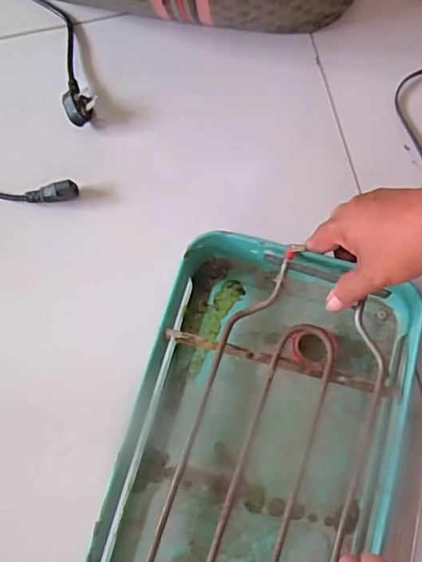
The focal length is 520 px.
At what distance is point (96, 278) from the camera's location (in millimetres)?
588

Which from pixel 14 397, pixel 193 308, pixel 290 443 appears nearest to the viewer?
pixel 290 443

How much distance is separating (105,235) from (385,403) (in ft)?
1.100

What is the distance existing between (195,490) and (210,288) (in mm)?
190

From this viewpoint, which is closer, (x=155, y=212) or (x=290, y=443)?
(x=290, y=443)

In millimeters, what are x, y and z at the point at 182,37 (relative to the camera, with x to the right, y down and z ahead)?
(-31, -273, 628)

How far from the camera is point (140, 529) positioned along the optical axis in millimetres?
454

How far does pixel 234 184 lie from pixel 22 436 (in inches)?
14.14

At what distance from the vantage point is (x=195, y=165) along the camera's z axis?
0.601 meters

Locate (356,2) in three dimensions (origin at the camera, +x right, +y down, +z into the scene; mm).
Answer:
(171, -321, 635)

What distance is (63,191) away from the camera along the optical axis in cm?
55.9

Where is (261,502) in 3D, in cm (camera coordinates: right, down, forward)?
(4.5, 20.0, 45.2)

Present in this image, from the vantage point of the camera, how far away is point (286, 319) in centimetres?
51.0

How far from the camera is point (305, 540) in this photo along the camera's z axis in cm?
44.0

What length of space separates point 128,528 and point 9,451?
177 mm

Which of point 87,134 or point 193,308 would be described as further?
point 87,134

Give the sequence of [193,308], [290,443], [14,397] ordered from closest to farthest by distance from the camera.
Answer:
[290,443]
[193,308]
[14,397]

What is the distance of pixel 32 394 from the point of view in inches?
22.65

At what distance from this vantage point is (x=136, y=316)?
0.596m

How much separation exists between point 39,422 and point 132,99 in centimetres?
37.0

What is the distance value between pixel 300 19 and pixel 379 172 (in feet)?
0.622

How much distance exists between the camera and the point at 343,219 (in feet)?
1.348
